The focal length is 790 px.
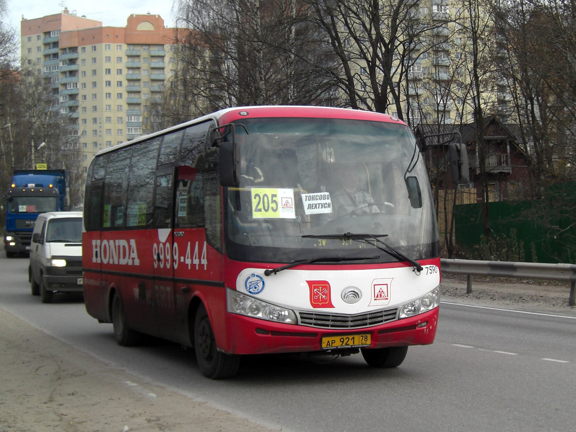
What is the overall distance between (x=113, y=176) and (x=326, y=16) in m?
17.6

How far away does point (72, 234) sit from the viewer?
18.6 m

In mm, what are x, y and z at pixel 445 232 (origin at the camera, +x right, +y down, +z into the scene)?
(5557, 587, 27906)

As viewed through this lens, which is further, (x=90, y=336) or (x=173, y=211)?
(x=90, y=336)

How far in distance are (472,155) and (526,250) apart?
1643 centimetres

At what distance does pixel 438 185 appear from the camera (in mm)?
27531

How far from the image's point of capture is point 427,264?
802 centimetres

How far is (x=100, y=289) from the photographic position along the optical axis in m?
12.0

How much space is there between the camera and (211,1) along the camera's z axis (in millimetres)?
38625

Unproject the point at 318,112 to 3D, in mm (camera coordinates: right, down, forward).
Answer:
(313, -1079, 8211)

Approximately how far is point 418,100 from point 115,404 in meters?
23.4

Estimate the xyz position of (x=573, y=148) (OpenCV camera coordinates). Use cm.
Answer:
(750, -177, 2075)

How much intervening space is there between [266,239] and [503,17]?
19262 millimetres

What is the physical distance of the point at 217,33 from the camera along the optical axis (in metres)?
38.1

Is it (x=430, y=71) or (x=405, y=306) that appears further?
(x=430, y=71)

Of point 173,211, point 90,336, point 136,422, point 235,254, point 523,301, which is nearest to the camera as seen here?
point 136,422

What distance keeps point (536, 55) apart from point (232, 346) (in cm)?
1695

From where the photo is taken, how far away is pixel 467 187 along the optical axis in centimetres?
4159

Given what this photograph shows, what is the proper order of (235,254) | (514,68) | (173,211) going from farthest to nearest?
(514,68) > (173,211) > (235,254)

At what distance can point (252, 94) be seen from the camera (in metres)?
33.4

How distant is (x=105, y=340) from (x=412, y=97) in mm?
20338

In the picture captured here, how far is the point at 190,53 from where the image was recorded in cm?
3988
